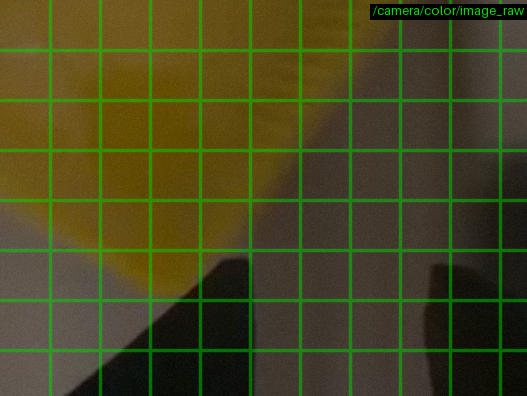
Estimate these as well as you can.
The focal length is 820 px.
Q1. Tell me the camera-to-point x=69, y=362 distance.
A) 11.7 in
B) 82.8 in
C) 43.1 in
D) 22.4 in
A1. A

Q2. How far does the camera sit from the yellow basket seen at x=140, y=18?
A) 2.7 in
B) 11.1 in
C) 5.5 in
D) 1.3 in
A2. B

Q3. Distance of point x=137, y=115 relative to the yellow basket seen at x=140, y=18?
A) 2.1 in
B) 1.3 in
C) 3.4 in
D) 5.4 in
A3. B

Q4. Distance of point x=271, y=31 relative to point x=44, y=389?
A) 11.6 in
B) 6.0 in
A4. B

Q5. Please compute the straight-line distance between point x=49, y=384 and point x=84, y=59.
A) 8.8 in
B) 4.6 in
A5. B

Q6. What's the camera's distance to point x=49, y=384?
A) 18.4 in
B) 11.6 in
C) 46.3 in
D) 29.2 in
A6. B

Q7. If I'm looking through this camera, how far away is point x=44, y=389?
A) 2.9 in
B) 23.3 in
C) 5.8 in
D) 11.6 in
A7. D

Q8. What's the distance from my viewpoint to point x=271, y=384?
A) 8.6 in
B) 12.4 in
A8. B

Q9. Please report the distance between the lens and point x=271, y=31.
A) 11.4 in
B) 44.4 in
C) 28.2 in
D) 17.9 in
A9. A

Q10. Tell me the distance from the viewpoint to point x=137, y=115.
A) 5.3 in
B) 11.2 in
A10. B

